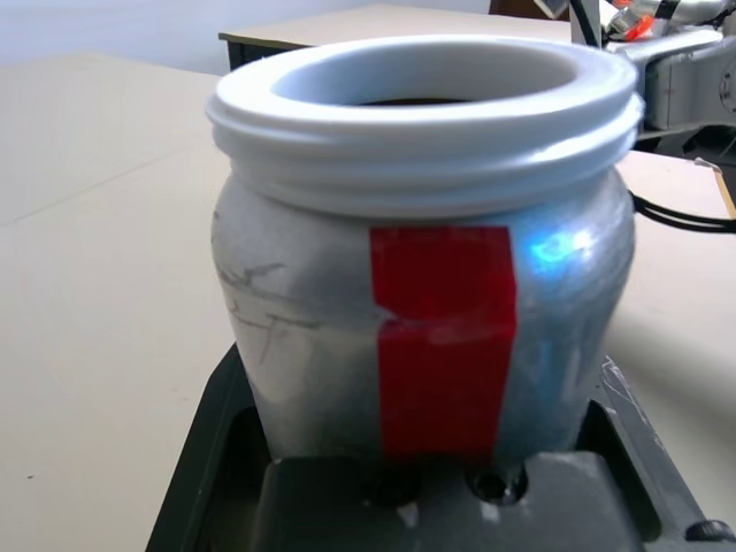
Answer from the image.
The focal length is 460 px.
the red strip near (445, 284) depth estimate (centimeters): 5.3
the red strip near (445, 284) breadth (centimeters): 1.6
